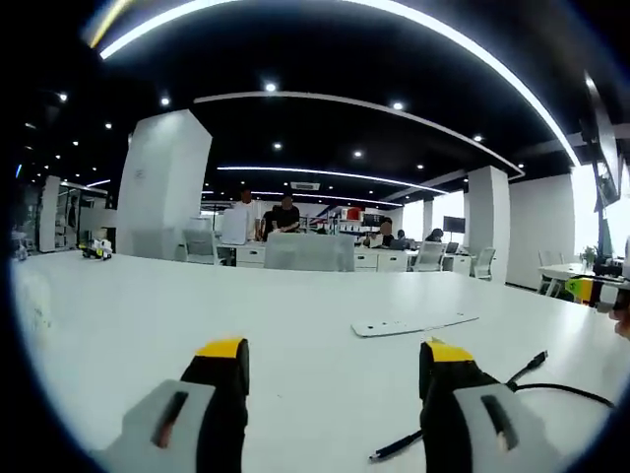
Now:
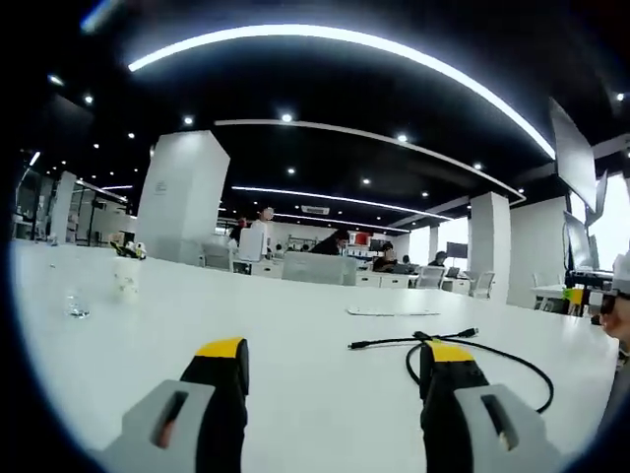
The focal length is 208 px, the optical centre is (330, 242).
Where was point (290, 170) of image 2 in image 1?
[277, 146]
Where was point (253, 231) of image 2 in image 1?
[237, 212]
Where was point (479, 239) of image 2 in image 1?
[478, 214]
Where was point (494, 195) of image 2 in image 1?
[493, 169]
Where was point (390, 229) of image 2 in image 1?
[383, 203]
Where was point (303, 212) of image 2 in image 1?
[292, 189]
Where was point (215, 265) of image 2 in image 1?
[197, 253]
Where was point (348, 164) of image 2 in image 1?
[339, 135]
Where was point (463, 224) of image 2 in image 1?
[458, 198]
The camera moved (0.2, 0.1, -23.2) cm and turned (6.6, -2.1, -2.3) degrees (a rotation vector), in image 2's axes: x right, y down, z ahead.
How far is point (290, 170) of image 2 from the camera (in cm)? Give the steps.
Match in image 1: (277, 146)
Lens distortion: too large to triangulate
Depth by eye ≈ 446.7 cm
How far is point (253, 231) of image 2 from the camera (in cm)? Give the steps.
Match in image 1: (237, 212)
Lens distortion: too large to triangulate
Depth by eye ≈ 248.6 cm
